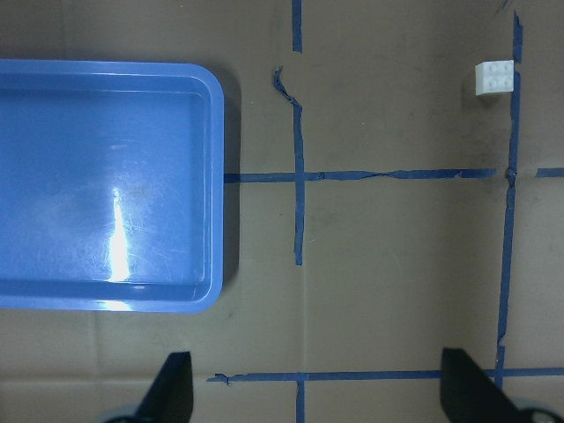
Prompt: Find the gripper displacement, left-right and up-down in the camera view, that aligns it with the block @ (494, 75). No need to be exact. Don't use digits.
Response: Right by eight inches and up by seven inches

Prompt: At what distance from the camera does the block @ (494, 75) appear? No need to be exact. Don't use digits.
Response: Seventeen inches

